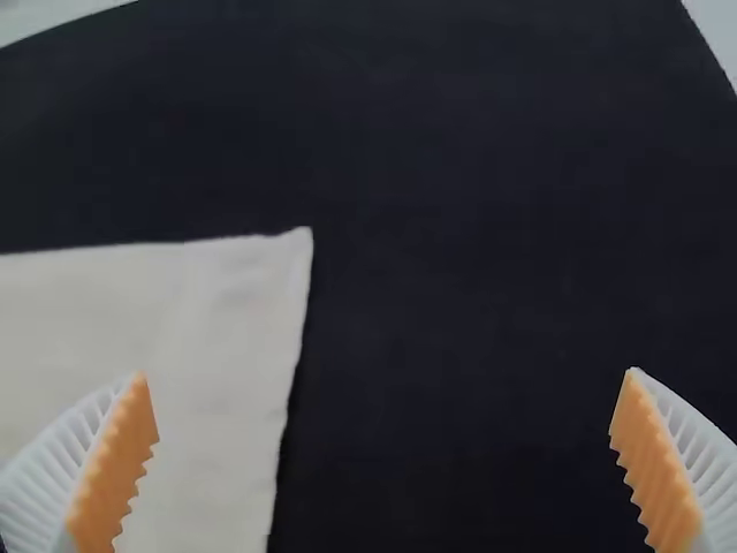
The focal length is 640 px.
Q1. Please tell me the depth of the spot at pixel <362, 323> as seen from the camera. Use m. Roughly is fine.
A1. 0.35 m

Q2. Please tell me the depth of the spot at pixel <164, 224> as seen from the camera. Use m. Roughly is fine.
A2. 0.43 m

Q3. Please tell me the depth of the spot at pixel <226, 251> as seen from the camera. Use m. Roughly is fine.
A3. 0.40 m

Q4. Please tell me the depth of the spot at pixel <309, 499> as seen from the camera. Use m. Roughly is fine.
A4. 0.29 m

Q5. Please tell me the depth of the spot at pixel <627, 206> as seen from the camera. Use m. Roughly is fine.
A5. 0.37 m

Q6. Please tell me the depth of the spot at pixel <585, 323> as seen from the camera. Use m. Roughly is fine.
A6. 0.33 m

